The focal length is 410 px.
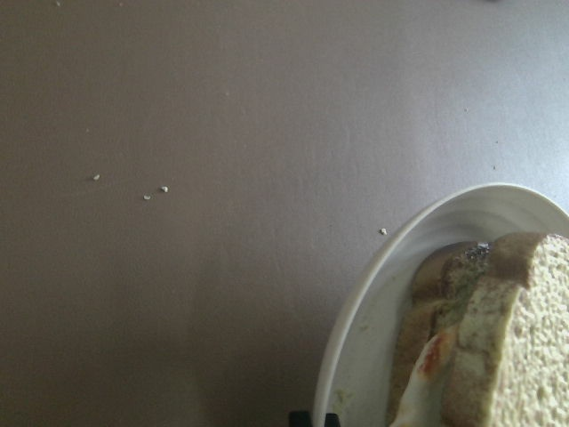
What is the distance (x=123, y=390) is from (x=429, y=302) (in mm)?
127

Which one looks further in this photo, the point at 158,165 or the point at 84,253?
the point at 158,165

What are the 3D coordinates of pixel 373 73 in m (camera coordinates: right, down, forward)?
(0.056, -0.090, 0.260)

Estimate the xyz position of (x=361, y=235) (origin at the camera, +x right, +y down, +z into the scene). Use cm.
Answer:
(4.2, 1.1, 23.0)

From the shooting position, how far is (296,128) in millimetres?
224

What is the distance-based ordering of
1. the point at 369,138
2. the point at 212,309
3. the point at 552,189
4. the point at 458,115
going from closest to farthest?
the point at 212,309, the point at 369,138, the point at 458,115, the point at 552,189

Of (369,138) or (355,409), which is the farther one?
(369,138)

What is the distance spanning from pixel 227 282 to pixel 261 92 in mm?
101

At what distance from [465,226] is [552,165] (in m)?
0.19

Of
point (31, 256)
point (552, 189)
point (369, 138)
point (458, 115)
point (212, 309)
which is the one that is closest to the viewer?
point (31, 256)

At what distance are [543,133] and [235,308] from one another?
0.30 metres

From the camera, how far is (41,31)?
173 millimetres

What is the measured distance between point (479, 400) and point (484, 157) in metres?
0.21

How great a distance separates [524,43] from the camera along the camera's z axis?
0.35 meters

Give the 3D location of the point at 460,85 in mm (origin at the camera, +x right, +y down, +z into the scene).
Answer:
(127, -94, 298)

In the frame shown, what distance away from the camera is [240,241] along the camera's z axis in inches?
7.70

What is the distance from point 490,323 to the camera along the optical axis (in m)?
0.14

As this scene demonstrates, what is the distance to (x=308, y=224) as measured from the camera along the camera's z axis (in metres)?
0.21

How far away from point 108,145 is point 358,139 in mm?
137

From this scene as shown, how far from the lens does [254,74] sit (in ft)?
0.72

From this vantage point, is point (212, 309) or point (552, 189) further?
point (552, 189)

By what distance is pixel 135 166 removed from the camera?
0.18m

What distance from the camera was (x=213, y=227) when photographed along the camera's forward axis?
0.19 metres
